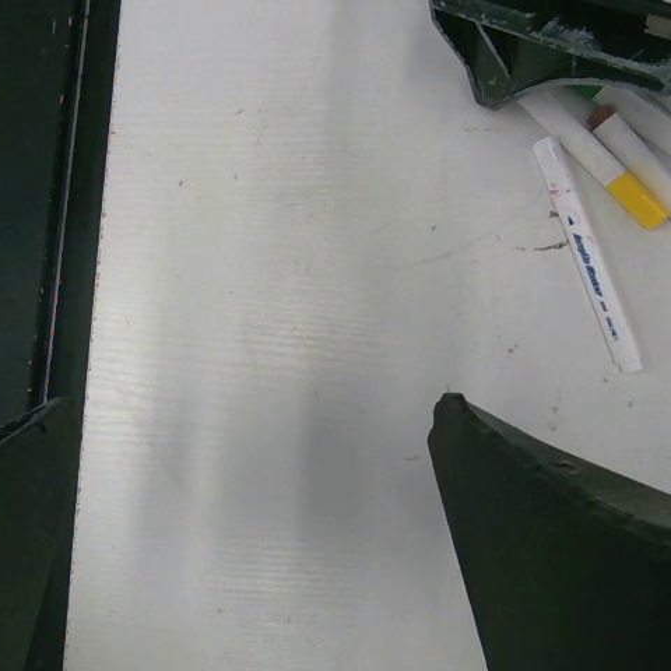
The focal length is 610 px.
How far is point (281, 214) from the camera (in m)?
0.314
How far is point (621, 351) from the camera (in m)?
0.296
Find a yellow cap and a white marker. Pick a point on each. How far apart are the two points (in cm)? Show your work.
Yellow cap: at (625, 189), depth ≈ 29.7 cm
White marker: at (547, 150), depth ≈ 30.6 cm
Gap across the image ≈ 4.1 cm
Depth gap = 30.6 - 29.7 = 0.9 cm
Total distance = √(gap across the image² + depth gap²) = √(4.1² + 0.9²) = 4.2 cm
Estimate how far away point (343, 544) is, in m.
0.299
